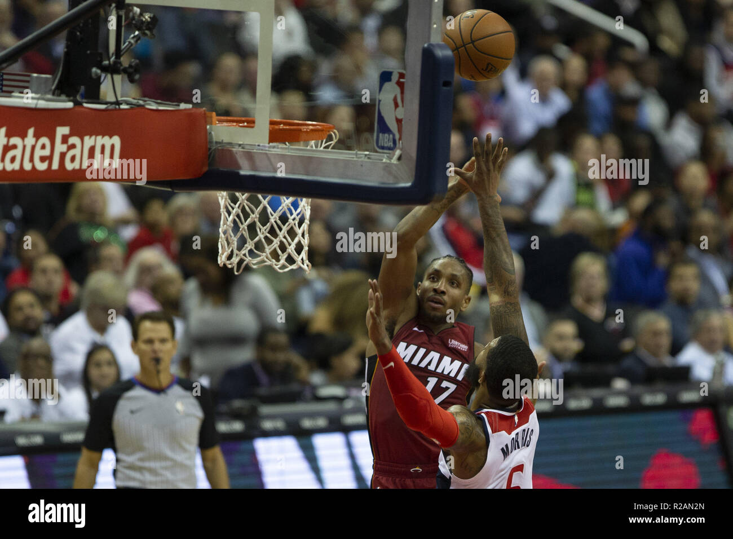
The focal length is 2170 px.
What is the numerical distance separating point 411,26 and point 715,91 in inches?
727

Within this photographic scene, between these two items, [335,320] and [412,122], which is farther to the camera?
[335,320]

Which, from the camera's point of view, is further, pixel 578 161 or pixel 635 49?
pixel 635 49

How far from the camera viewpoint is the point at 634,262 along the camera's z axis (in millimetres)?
19328

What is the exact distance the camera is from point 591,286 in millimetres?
17297

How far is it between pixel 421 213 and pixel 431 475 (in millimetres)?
1269

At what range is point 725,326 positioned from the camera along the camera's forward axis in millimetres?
17672

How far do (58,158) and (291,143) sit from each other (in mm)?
1281

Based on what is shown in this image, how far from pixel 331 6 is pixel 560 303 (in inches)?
374

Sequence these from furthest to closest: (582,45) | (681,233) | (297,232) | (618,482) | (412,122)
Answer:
(582,45) > (681,233) > (618,482) > (297,232) > (412,122)

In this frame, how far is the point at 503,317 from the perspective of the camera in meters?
9.84

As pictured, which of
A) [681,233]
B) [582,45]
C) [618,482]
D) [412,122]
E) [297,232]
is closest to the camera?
[412,122]

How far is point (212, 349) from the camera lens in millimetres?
14594

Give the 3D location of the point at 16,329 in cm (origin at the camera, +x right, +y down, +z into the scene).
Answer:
(-224, 38, 1383)

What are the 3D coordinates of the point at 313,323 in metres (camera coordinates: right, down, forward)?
(-0.39, 0.40, 15.98)

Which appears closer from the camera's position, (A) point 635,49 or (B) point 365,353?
(B) point 365,353

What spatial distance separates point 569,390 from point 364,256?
107 inches

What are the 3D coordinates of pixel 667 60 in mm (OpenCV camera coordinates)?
(3687, -2568, 26547)

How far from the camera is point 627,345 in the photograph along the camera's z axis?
1727 centimetres

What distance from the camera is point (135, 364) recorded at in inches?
551

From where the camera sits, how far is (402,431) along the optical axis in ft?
33.2

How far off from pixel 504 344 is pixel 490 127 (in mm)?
12876

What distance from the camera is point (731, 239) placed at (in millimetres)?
22109
